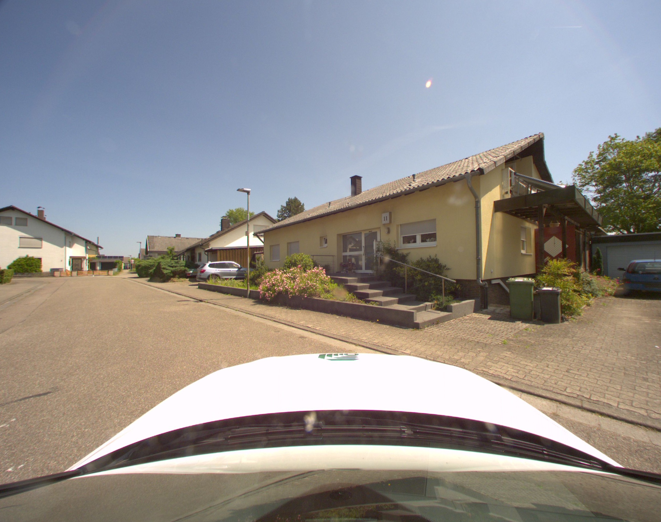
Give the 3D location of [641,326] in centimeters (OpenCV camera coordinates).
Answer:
(687, 148, 555)

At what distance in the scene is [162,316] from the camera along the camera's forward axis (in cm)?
709

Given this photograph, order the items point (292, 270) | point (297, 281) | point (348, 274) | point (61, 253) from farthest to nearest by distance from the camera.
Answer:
point (61, 253) > point (348, 274) > point (292, 270) > point (297, 281)

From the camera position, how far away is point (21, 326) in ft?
20.1

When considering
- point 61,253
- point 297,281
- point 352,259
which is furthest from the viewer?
point 61,253

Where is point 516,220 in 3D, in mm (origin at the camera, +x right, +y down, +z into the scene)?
(7210, -1527, 9853)

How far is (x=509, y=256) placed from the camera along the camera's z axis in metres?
9.20

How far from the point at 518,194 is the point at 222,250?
67.0ft

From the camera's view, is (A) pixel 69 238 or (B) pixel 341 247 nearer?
(B) pixel 341 247

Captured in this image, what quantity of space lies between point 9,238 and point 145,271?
21.8 meters

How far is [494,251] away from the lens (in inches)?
327

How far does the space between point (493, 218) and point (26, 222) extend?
54.3m

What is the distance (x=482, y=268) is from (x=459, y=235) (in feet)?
4.14

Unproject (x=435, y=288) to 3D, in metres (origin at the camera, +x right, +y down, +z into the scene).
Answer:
(3.32, 0.95, 8.15)

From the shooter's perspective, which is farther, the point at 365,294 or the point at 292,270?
the point at 292,270

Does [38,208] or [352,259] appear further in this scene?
[38,208]

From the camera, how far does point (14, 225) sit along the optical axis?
33.3m

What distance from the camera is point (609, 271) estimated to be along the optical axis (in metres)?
13.6

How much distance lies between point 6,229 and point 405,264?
5205 cm

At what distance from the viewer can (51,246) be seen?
35.3 metres

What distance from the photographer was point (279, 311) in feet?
25.5

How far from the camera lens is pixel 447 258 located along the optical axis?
8.47 m

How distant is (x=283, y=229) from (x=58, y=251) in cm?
4053
